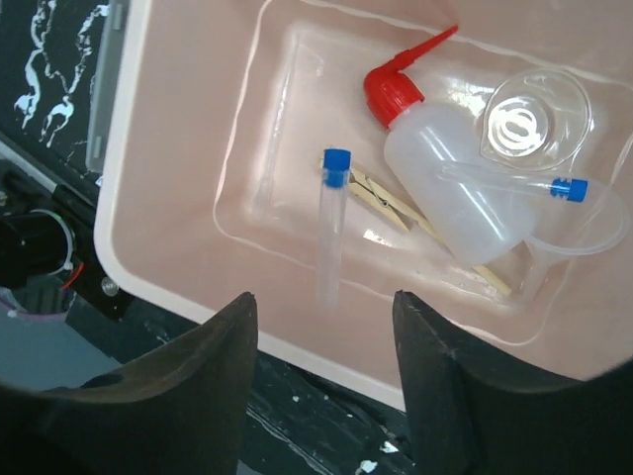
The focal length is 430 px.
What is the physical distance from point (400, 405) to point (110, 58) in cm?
37.7

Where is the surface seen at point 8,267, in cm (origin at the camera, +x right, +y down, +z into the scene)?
(-25.1, 2.5, 35.5)

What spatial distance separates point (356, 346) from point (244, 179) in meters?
0.18

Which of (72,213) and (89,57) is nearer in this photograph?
(89,57)

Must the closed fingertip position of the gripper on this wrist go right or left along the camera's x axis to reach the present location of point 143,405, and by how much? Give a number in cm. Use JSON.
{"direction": "left", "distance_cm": 2.6}

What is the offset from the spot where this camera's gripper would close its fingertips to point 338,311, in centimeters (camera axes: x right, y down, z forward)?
(1.1, 2.7, 12.7)

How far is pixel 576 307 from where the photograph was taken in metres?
0.24

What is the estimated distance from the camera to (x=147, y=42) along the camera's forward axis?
0.22m

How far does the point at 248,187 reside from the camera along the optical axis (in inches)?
14.42

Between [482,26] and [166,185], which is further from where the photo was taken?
[166,185]

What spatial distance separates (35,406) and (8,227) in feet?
1.26

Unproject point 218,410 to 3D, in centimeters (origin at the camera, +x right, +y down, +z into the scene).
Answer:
(-2.1, 3.6, 9.0)

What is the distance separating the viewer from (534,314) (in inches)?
11.40

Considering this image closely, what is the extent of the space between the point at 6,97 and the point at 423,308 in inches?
19.13

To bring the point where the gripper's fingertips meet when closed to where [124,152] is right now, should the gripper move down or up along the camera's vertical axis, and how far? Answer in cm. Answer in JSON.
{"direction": "up", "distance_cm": 6.6}

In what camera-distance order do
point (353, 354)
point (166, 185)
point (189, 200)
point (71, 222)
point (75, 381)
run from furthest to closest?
point (75, 381)
point (71, 222)
point (189, 200)
point (166, 185)
point (353, 354)

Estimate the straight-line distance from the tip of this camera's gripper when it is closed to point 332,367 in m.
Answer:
0.09

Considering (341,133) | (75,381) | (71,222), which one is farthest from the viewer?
(75,381)

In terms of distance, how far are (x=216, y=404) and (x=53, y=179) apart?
432 millimetres

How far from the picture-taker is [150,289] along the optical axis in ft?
0.81

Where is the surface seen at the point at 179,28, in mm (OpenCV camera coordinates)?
(-75, -114, 236)

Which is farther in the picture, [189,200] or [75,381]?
[75,381]

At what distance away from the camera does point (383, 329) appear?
26.9 cm

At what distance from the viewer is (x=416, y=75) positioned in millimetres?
308

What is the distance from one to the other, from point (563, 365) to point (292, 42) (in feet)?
0.96

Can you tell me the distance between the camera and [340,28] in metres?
0.32

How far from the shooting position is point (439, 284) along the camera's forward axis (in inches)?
13.31
